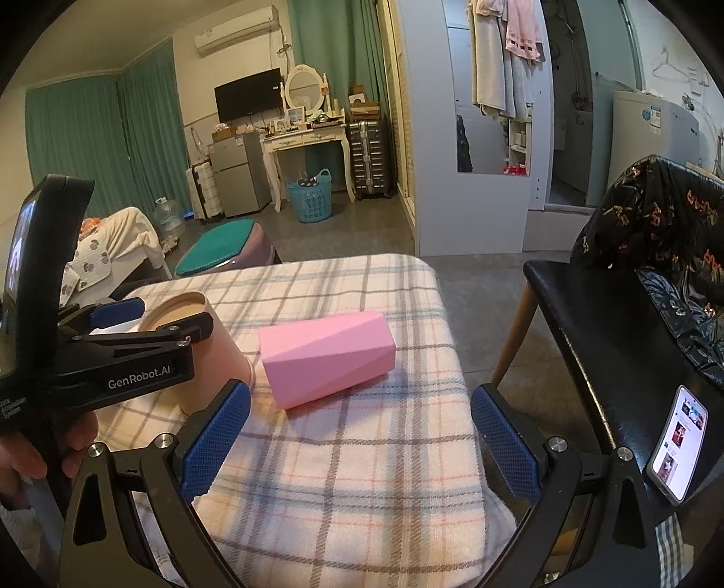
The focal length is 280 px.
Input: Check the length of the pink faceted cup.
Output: 10 cm
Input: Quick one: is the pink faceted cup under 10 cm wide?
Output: yes
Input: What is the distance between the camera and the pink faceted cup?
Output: 19 cm
